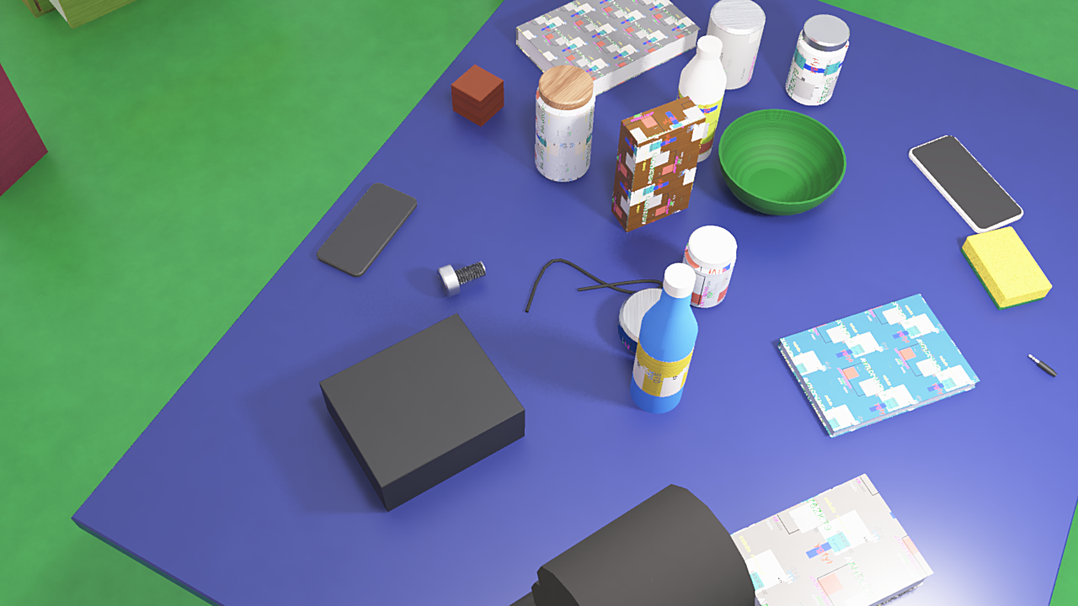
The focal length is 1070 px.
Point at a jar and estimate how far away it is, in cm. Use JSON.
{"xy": [564, 123], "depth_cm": 132.5}
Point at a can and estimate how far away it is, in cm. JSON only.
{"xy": [737, 38], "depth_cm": 144.1}
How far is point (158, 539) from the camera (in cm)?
113.8
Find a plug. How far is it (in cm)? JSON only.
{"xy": [1043, 366], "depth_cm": 126.6}
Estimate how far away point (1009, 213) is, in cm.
139.4
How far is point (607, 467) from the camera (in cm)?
119.2
